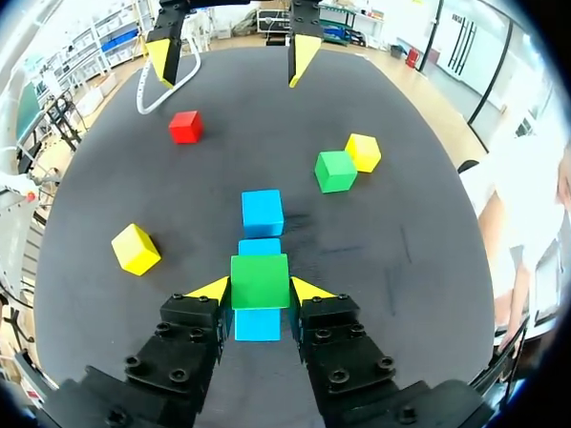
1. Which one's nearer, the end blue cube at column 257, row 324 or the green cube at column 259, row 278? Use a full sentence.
Checking the end blue cube at column 257, row 324 against the green cube at column 259, row 278, the one with less depth is the green cube.
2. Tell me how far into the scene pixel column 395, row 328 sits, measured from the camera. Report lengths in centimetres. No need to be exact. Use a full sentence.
Seen from the camera, pixel column 395, row 328 lies at a depth of 14 centimetres.
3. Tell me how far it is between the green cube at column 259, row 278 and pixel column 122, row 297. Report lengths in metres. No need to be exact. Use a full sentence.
The actual distance between the green cube at column 259, row 278 and pixel column 122, row 297 is close to 0.15 metres.
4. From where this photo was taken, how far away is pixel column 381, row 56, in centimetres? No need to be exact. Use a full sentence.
The camera sees pixel column 381, row 56 at a depth of 260 centimetres.
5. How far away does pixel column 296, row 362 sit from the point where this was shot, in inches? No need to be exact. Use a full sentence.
The camera is separated from pixel column 296, row 362 by 5 inches.
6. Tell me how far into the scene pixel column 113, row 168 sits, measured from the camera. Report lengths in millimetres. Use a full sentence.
Along the camera's viewing axis, pixel column 113, row 168 is 194 millimetres out.
